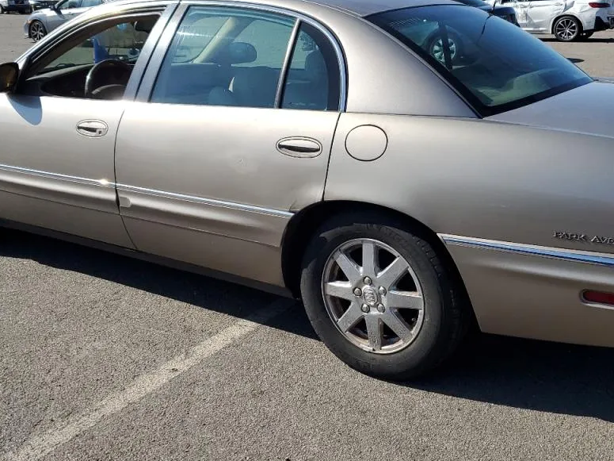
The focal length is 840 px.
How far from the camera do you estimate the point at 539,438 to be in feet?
10.1

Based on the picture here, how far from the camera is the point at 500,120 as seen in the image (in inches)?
125

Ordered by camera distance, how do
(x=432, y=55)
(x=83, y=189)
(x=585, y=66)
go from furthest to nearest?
(x=585, y=66), (x=83, y=189), (x=432, y=55)

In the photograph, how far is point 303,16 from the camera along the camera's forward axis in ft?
12.1

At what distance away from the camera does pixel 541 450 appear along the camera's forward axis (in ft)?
9.85

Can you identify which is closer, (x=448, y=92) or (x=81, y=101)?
(x=448, y=92)

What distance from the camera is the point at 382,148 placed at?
326 centimetres

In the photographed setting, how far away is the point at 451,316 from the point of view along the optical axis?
3267mm

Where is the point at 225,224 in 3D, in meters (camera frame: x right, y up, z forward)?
(-0.36, 0.03, 3.76)

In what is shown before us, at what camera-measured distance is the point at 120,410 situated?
10.9ft

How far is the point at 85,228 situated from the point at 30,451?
5.03 ft

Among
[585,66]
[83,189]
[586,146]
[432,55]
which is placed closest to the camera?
[586,146]

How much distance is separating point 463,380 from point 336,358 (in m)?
0.57

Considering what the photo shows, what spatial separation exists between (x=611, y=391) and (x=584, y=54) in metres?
17.5

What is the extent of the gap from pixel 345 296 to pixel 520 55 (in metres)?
1.48

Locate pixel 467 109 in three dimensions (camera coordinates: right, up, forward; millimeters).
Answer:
(620, 470, 3223)

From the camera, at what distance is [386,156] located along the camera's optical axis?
324cm

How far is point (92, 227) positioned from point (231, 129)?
3.57ft

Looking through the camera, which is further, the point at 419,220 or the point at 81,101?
the point at 81,101

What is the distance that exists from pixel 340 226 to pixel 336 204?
0.09 metres

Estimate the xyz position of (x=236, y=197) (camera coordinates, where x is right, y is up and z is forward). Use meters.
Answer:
(-0.31, 0.15, 3.67)

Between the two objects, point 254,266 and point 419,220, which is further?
point 254,266

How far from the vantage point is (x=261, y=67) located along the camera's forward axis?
3.76m
